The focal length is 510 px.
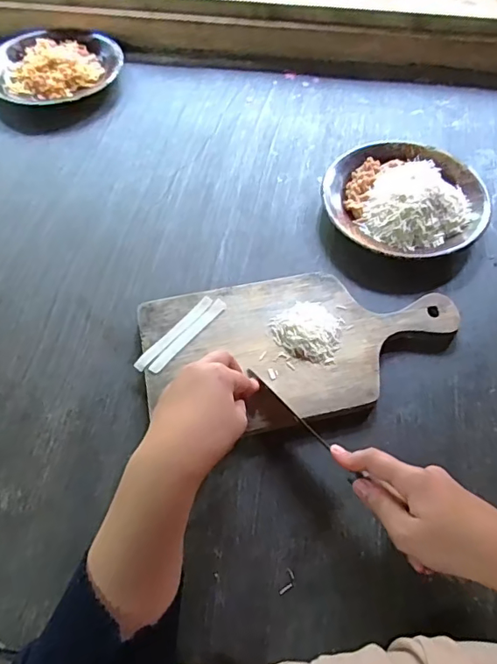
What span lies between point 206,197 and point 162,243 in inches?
3.57

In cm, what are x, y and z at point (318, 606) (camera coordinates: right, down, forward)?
(5.4, 21.2, 38.3)

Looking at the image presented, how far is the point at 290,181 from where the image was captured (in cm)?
64.8

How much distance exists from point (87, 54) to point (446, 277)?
1.982ft

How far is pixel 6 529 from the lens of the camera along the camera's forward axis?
1.388ft

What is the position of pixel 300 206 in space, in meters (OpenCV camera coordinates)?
(0.064, -0.151, 0.623)

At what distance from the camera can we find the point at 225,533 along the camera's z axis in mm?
415

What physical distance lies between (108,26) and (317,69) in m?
0.319

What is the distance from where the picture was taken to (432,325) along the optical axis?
50.6cm

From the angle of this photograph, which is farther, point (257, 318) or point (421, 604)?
point (257, 318)

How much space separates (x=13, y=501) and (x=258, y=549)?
0.684 ft

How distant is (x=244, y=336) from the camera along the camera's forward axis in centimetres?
50.7

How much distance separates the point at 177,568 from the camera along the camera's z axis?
1.158ft

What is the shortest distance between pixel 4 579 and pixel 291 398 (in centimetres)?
27.2

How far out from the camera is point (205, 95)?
75.2cm

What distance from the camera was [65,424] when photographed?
47.4 centimetres

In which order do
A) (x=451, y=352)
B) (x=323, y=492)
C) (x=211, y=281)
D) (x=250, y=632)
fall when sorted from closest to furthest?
1. (x=250, y=632)
2. (x=323, y=492)
3. (x=451, y=352)
4. (x=211, y=281)

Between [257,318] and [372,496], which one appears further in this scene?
[257,318]

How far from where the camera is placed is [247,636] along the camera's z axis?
1.224ft

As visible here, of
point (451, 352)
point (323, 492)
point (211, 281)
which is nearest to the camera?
point (323, 492)

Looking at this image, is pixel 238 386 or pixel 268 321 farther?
pixel 268 321

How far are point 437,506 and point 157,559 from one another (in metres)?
0.192

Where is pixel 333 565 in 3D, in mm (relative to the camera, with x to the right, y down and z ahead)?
(68, 187, 398)
